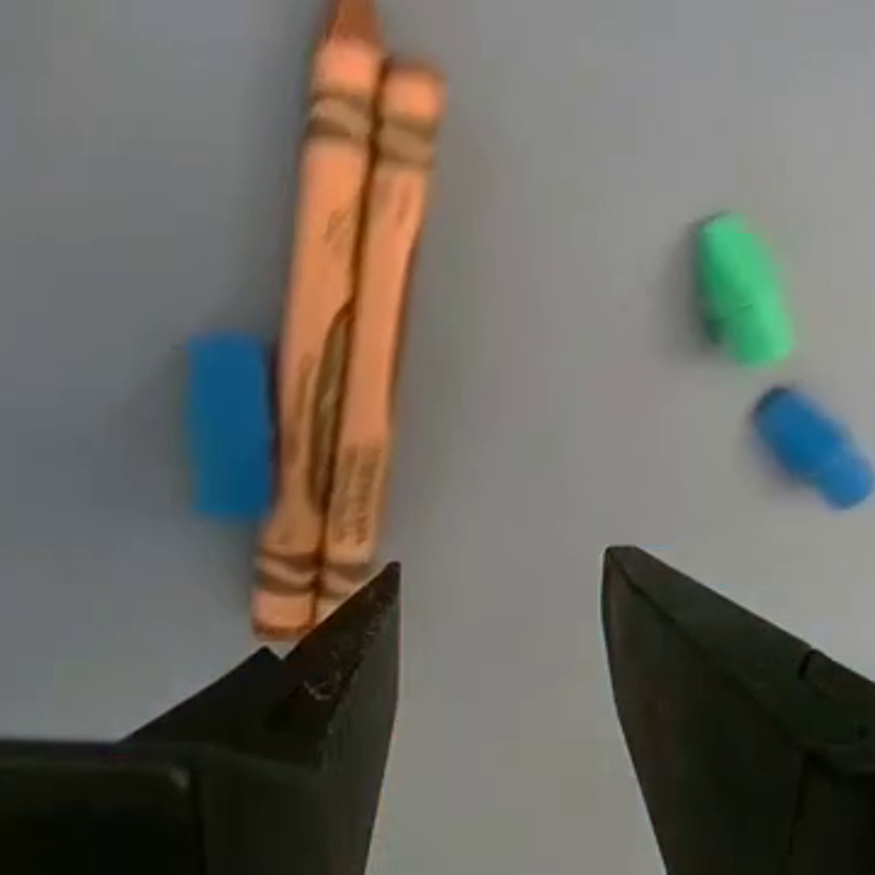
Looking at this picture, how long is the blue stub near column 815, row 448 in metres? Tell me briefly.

0.028 m.

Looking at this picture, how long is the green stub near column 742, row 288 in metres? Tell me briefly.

0.027 m.

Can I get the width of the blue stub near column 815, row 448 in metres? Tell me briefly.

About 0.014 m across.

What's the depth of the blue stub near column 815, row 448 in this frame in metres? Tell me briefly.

Roughly 0.146 m from the viewpoint.

